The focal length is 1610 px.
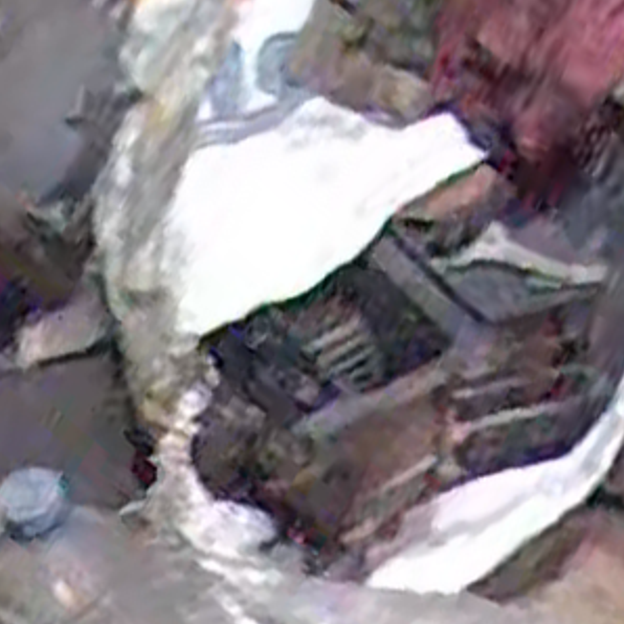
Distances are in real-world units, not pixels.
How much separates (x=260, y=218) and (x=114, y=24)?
0.246 metres

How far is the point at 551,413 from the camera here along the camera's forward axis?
1051 millimetres

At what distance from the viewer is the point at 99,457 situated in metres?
1.265

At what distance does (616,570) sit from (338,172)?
1.104 ft

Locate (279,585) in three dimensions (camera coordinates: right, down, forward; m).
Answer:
(-0.021, 0.174, 1.012)

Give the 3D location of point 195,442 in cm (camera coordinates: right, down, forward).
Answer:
(-7.3, 8.2, 100.8)

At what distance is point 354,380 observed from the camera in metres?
1.053

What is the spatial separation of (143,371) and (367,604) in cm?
21.3

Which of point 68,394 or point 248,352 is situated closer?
point 248,352

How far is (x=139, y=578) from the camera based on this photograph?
1.019m

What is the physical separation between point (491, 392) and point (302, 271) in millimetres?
148

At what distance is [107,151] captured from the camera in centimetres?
121.6

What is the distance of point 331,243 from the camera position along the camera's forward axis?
1015mm

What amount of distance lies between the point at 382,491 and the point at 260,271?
176mm

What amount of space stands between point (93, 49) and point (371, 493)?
0.392 meters

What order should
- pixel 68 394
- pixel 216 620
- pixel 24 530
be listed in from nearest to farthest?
pixel 24 530 → pixel 216 620 → pixel 68 394

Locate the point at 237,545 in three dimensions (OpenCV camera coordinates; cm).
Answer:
(-5.0, 15.8, 107.8)

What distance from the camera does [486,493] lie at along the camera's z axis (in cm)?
108.7

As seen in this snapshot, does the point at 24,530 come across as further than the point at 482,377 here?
No

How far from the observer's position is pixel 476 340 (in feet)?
3.386

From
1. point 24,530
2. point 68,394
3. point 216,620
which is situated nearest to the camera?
point 24,530

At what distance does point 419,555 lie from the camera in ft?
3.654
